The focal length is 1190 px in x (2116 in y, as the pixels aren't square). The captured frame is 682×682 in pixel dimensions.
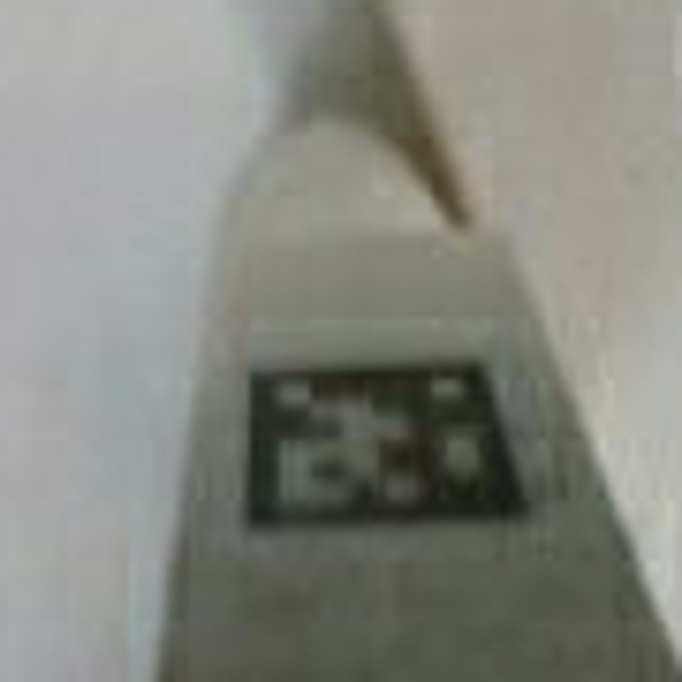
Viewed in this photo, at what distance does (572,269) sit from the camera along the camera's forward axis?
0.136m

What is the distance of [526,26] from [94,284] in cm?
5.9

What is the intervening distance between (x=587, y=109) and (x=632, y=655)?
2.67 inches

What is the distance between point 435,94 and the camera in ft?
0.431

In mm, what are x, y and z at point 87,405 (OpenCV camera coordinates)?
(-33, 5, 157)

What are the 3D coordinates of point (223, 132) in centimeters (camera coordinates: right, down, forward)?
(-1.5, -1.5, 15.4)

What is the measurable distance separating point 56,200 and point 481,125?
5.6 cm

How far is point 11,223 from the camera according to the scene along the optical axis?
152mm

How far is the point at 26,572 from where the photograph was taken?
0.522 feet

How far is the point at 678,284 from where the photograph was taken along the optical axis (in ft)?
0.450

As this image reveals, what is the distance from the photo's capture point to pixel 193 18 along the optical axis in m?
0.151

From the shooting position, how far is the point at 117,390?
15.7 cm

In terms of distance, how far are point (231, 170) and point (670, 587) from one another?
6.2cm

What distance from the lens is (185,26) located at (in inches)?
5.96

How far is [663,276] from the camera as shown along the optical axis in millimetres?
137

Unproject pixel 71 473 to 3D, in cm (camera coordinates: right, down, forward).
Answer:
(-3.6, 1.0, 15.8)
